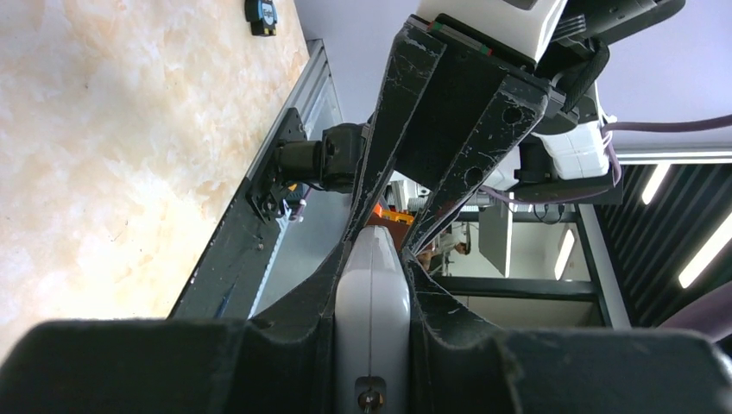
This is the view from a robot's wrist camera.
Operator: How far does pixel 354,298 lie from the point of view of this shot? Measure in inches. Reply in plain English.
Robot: In this image, the depth of pixel 354,298 is roughly 3.1 inches.
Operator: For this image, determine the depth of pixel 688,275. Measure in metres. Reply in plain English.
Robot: Measured from the camera, pixel 688,275 is 2.824 metres away.
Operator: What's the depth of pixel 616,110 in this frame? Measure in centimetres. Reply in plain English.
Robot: In this image, the depth of pixel 616,110 is roughly 74.7 centimetres.
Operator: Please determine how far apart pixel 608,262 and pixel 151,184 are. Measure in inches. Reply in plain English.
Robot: Pixel 608,262 and pixel 151,184 sit about 189.1 inches from each other.
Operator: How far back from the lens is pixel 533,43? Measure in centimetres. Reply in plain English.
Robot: Pixel 533,43 has a depth from the camera of 15.2 centimetres.
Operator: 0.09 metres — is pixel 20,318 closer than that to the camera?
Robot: no
